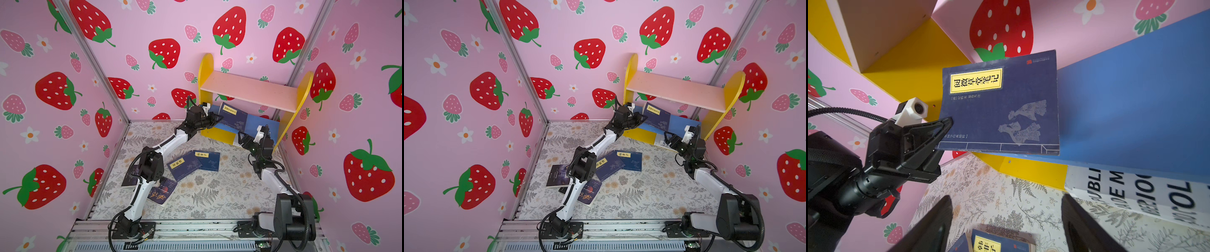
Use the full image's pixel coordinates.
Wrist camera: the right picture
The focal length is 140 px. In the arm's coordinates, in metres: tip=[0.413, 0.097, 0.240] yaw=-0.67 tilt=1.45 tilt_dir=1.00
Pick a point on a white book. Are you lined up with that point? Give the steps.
White book: at (1134, 191)
Where the gripper would land if lowered vertically: (1064, 242)
Gap right in the image ≈ 0.080 m
Gap up in the image ≈ 0.039 m
Image right, in the arm's axes = (cos(yaw), sin(yaw)) = (cos(-0.67), sin(-0.67)) = (0.784, -0.621)
Image up, in the arm's axes = (-sin(yaw), cos(yaw)) = (0.621, 0.784)
Move = gap right × image right + gap up × image up = 0.080 × (0.784, -0.621) + 0.039 × (0.621, 0.784) = (0.087, -0.019) m
Goal = tip + move = (0.413, 0.097) + (0.087, -0.019) = (0.500, 0.078) m
Distance to move = √(0.087² + (-0.019)²) = 0.089 m
Lined up (within 0.02 m)? 0.089 ≥ 0.02, so no
